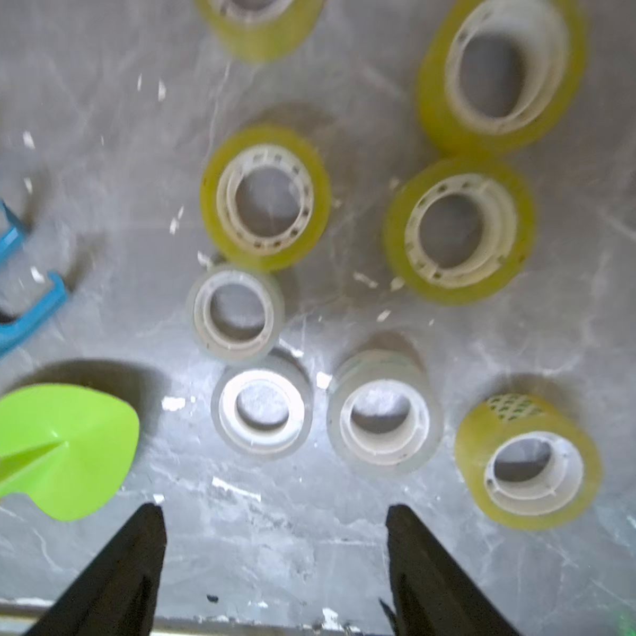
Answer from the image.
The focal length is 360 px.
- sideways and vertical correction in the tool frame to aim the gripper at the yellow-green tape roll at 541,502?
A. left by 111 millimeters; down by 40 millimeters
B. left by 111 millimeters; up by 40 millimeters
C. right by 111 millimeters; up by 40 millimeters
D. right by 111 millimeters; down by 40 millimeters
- D. right by 111 millimeters; down by 40 millimeters
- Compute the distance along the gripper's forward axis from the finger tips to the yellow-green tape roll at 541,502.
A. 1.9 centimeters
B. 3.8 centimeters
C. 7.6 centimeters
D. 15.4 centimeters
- B. 3.8 centimeters
